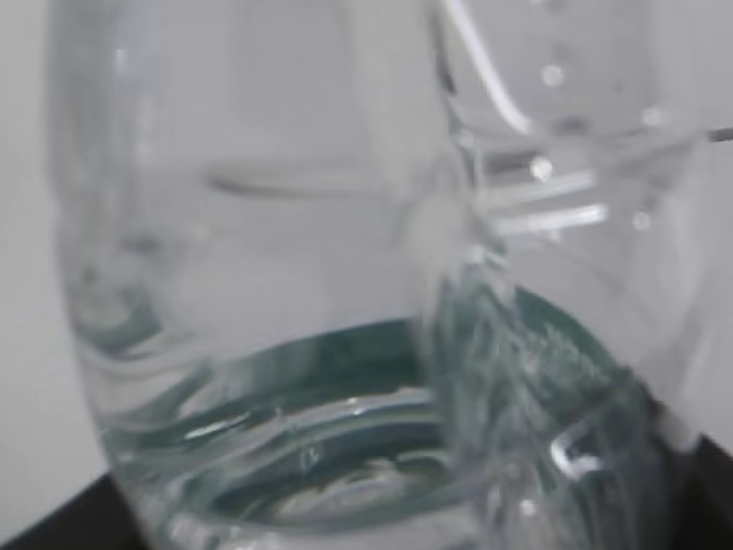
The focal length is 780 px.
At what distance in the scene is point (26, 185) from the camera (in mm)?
311

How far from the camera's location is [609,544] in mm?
104

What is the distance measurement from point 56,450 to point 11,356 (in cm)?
4.0

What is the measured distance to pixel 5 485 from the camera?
0.893 feet

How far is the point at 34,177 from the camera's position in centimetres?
31.7

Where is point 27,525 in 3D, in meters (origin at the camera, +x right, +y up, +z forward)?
(-0.114, -0.084, 0.279)

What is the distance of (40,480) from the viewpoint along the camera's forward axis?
0.950 ft

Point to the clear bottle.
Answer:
(376,293)

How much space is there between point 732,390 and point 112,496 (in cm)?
26.9

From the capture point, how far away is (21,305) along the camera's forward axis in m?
0.296

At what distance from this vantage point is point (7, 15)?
1.037ft

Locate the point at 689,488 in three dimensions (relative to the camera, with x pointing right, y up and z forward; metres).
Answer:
(0.034, -0.023, 0.082)

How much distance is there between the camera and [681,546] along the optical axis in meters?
0.079
